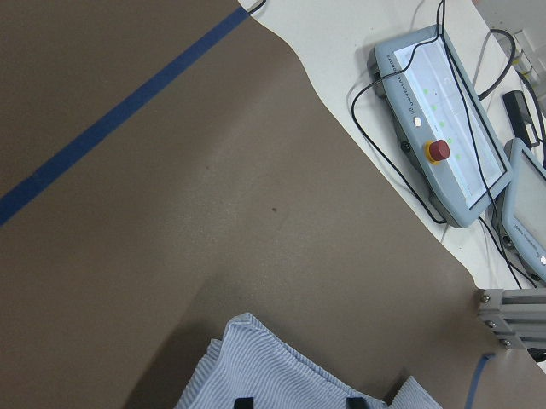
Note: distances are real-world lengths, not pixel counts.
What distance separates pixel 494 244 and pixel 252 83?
565 mm

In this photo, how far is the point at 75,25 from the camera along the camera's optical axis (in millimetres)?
241

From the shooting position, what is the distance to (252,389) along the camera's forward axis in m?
0.25

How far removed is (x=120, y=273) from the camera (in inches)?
8.88

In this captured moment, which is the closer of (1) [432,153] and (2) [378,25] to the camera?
(1) [432,153]

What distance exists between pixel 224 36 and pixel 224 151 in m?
0.10

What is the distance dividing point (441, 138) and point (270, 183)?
0.40 meters

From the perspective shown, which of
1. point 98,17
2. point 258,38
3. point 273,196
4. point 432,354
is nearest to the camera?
point 98,17

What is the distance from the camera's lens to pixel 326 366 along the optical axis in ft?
0.96

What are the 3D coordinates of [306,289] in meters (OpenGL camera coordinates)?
(0.025, -0.062, -0.299)

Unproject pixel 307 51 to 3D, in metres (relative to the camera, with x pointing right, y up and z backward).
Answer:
(0.044, 0.202, -0.516)

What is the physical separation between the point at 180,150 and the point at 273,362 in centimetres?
15.1

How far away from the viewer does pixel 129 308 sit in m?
0.22

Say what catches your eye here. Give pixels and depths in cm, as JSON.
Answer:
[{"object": "cloth", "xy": [281, 375], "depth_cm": 25.6}]

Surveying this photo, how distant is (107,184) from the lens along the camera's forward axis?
232 millimetres

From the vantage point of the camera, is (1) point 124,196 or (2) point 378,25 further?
(2) point 378,25

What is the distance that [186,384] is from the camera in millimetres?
233

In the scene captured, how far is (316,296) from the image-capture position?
303 millimetres
